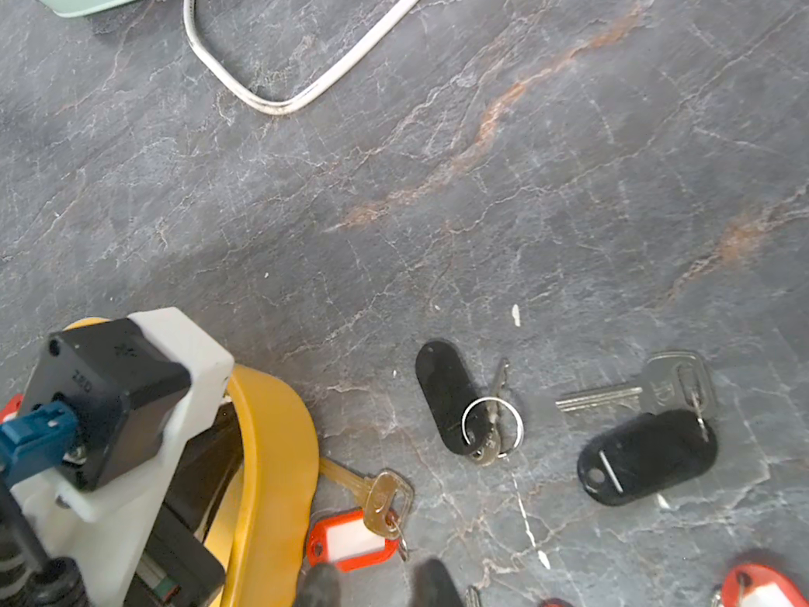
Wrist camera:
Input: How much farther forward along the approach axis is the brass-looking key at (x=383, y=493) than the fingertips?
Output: 0.109 metres
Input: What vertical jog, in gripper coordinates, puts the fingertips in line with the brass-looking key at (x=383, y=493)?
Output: down: 0.102 metres
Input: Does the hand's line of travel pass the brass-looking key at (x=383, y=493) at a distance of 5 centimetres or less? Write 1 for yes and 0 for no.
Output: 0
